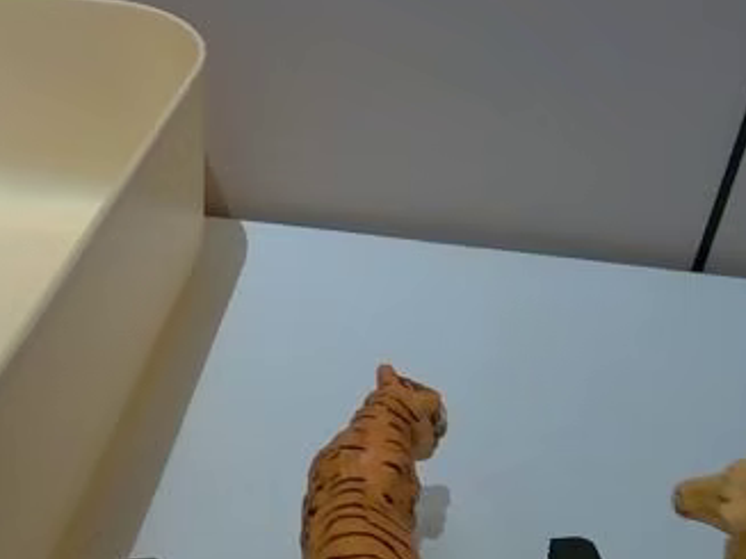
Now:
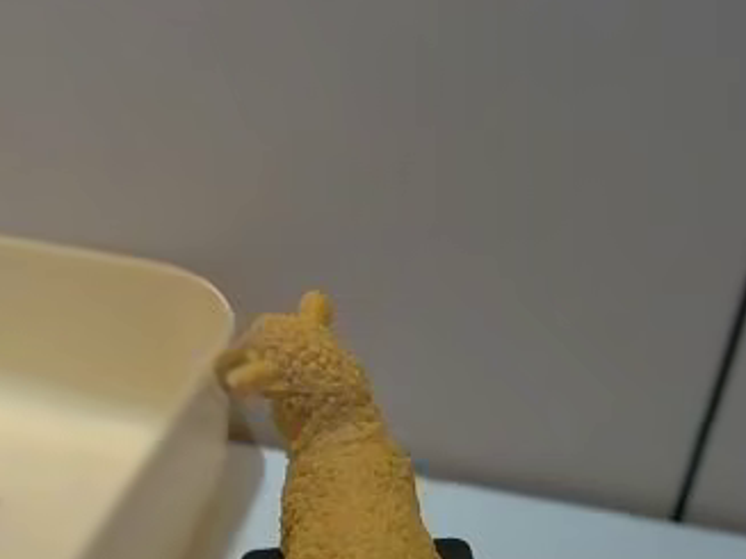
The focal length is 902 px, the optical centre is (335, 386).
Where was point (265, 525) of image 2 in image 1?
[252, 299]
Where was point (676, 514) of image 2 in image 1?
[696, 265]
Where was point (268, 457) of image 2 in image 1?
[249, 235]
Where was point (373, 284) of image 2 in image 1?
[360, 10]
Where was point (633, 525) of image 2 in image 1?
[651, 280]
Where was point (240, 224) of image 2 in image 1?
out of view
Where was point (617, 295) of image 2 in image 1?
[642, 5]
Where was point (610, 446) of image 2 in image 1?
[626, 193]
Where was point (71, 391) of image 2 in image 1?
[15, 169]
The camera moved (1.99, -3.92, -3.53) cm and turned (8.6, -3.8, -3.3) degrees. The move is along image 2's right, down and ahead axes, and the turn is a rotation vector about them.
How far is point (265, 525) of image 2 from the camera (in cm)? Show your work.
Match in image 1: (252, 299)
Lens distortion: small
Without the rotation = (252, 299) rotated by (-8.6, 3.8, 3.3) degrees = (314, 432)
Disparity in y = 432 - 525 = -93 px
Pixels from centre = 432 - 386 = 46 px
Depth = (focal length * move down - pixels from centre * move ahead) / disparity = (902 * (-3.92) - 46 * (-3.53)) / (-93) = (-3535.84 - (-162.38)) / (-93) = -3373.46 / (-93) = 36.3 cm
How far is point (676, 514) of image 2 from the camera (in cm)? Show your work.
Match in image 1: (696, 265)
Lens distortion: small
Without the rotation = (696, 265) rotated by (-8.6, 3.8, 3.3) degrees = (767, 423)
Disparity in x = 767 - 676 = 91 px
Pixels from centre = 767 - 335 = 432 px
Depth = (focal length * move right - pixels from centre * move ahead) / disparity = (902 * 1.99 - 432 * (-3.53)) / 91 = (1794.98 - (-1524.96)) / 91 = 3319.94 / 91 = 36.5 cm
